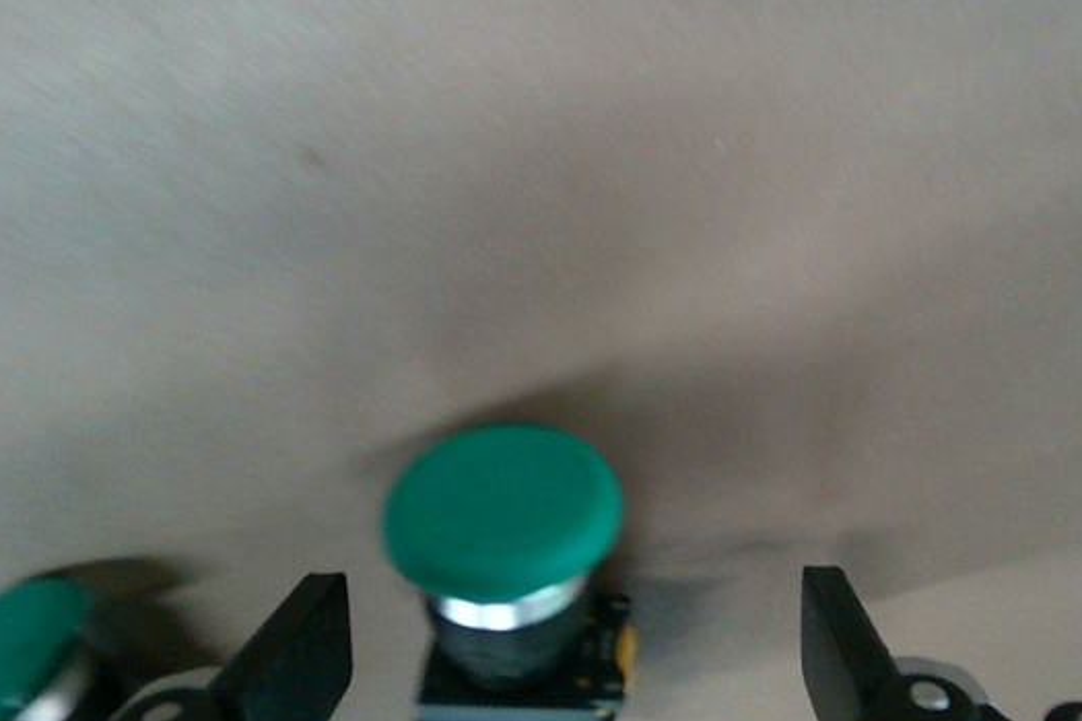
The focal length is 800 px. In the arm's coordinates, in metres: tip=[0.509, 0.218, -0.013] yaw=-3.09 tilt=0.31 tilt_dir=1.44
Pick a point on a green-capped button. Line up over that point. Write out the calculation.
Green-capped button: pixel (501, 505)
Where the gripper would land: (578, 590)
Offset right in the image ≈ -0.008 m
Offset up in the image ≈ 0.038 m
Image right, in the arm's axes = (cos(yaw), sin(yaw)) = (cos(-3.09), sin(-3.09)) = (-0.999, -0.052)
Image up, in the arm's axes = (-sin(yaw), cos(yaw)) = (0.052, -0.999)
Move = offset right × image right + offset up × image up = -0.008 × (-0.999, -0.052) + 0.038 × (0.052, -0.999) = (0.010, -0.038) m
Target = tip + move = (0.509, 0.218) + (0.010, -0.038) = (0.519, 0.180) m
Distance to move = √(0.010² + (-0.038)²) = 0.039 m
Lined up to begin with (within 0.02 m)? 0.039 ≥ 0.02, so no
